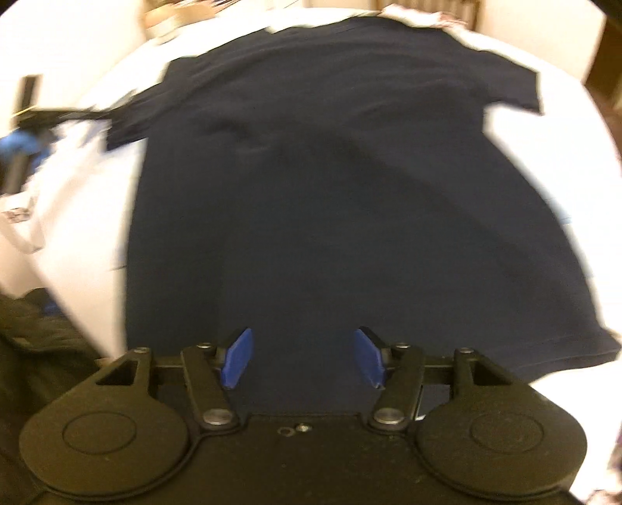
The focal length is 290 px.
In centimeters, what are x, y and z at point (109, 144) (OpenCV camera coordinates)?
(-35.0, -22.3, 39.9)

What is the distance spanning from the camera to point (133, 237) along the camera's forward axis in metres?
0.30

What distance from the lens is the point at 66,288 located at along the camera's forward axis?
0.983 ft

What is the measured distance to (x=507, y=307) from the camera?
21.7 cm

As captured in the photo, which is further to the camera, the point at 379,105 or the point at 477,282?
the point at 379,105

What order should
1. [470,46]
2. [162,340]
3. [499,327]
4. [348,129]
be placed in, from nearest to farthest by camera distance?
[499,327], [162,340], [348,129], [470,46]

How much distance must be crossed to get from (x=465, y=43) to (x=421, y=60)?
17.0 centimetres

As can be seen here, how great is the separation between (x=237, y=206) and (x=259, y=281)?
0.287 feet

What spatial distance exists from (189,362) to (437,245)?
22.7 centimetres

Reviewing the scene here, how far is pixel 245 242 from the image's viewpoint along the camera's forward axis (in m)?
0.27

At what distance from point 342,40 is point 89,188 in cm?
51.3

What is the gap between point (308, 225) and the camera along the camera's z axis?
270 millimetres

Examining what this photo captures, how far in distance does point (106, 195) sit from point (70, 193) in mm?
127

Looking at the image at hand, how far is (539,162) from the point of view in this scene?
0.27 m

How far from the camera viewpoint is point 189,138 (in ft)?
1.15

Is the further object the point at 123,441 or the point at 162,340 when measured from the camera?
the point at 162,340

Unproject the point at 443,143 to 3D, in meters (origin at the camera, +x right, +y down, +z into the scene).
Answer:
(0.155, -0.144, 0.288)

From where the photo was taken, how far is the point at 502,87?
329mm

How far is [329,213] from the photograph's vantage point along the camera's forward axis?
27.2 cm

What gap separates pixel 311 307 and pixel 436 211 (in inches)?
5.85

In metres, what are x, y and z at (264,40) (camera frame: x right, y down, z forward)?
(-0.087, -0.465, 0.458)

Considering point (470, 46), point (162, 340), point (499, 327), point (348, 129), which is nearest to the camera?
point (499, 327)

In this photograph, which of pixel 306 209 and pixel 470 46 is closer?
pixel 306 209
